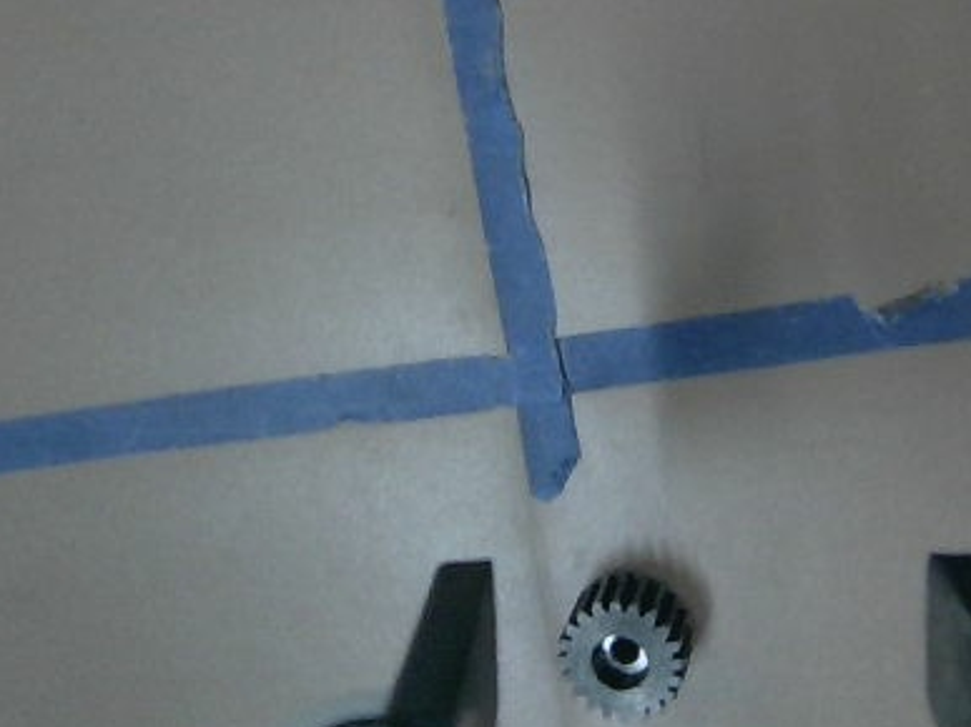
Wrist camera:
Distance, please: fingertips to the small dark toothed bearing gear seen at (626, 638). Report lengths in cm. 4.5 cm.
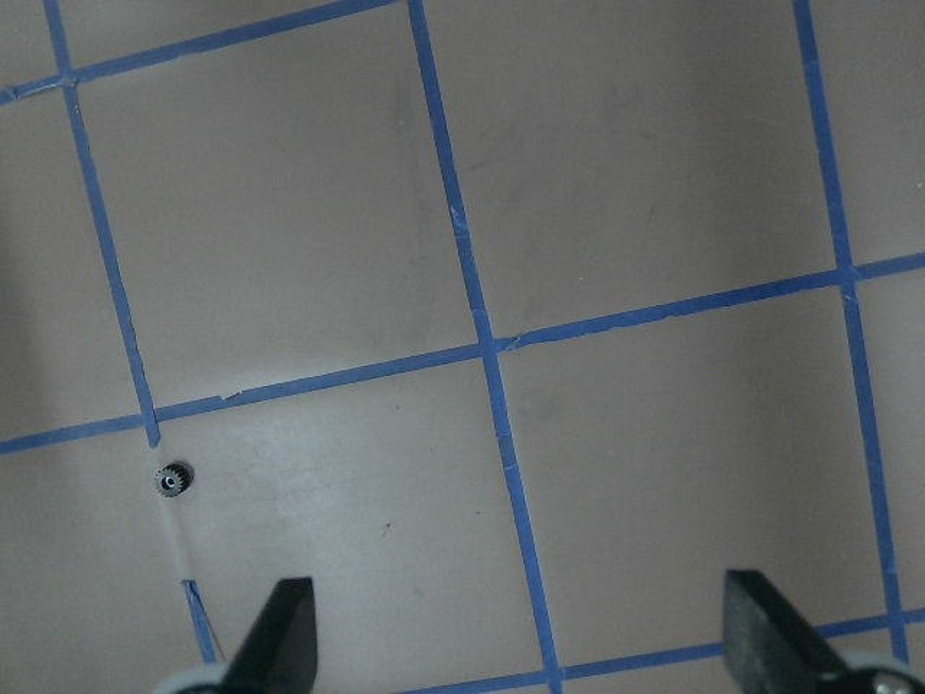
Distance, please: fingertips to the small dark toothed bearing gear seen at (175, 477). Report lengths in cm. 38.1 cm.
